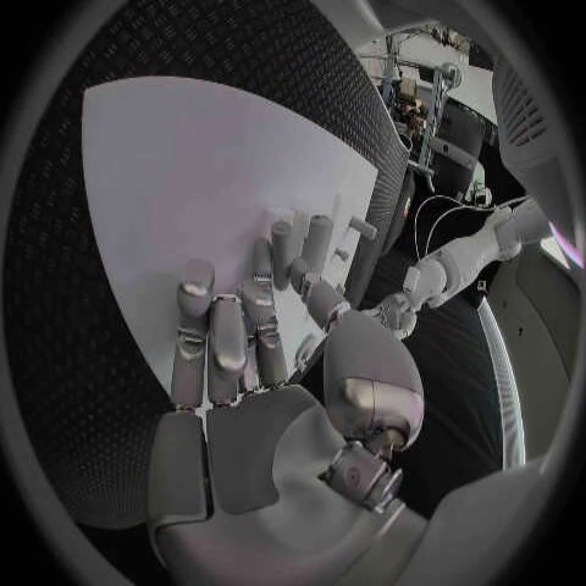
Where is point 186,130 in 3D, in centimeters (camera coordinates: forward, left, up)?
(6.0, 5.5, 6.9)

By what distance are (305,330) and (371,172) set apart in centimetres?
27.0

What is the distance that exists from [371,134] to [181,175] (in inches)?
11.18

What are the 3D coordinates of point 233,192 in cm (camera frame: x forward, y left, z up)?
(9.9, 3.7, 5.4)

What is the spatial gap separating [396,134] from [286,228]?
419 mm

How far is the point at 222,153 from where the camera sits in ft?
0.267

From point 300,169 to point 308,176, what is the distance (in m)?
0.013

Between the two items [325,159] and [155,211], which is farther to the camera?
[325,159]

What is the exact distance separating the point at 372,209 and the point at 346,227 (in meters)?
0.160

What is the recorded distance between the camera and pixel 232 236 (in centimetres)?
11.4

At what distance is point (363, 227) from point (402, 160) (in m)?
0.416

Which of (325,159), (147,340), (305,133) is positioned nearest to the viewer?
(147,340)

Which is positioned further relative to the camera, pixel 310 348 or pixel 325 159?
pixel 310 348

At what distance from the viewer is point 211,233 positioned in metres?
0.101

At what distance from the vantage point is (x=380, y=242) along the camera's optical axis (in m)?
0.565

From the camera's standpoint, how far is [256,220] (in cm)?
12.4

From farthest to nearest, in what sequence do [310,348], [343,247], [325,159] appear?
[310,348], [343,247], [325,159]

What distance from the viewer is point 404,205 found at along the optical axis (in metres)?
1.288

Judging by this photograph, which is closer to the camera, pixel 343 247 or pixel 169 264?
pixel 169 264

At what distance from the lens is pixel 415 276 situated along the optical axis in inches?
13.08

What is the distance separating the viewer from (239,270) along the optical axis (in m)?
0.133

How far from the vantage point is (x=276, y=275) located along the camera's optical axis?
143mm

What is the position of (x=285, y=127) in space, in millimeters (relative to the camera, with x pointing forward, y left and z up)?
(101, 3, 101)
